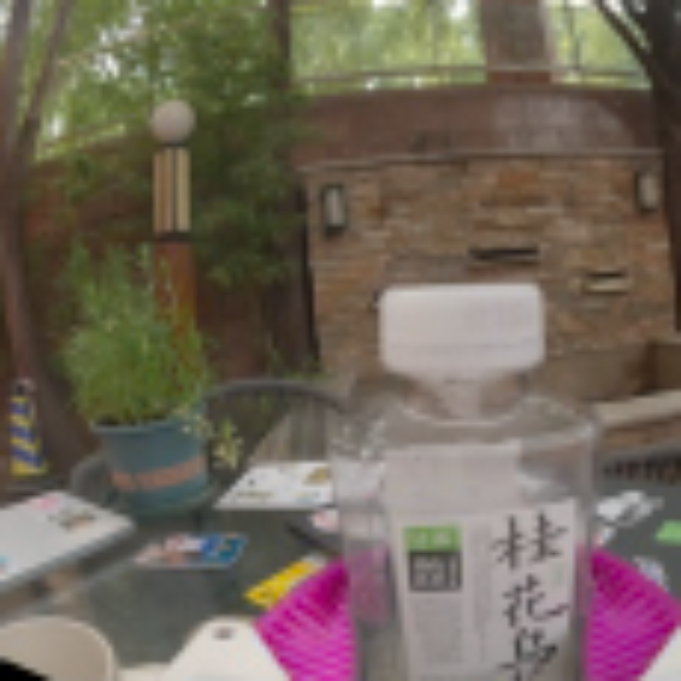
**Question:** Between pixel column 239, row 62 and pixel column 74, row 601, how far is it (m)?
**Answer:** 3.12 m

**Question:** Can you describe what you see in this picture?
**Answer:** A clear bottle with a white cap and a label with Chinese characters stands in front of a bright pink ridged object on an outdoor table, with stickers or cards, a laptop-like object and a potted plant around it, and a stone wall and trees behind.

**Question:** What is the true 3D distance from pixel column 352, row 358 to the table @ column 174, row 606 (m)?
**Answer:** 2.92 m

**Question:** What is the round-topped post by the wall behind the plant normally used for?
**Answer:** Probably lighting the outdoor area.

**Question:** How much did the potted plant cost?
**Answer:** I can't tell from the photo.

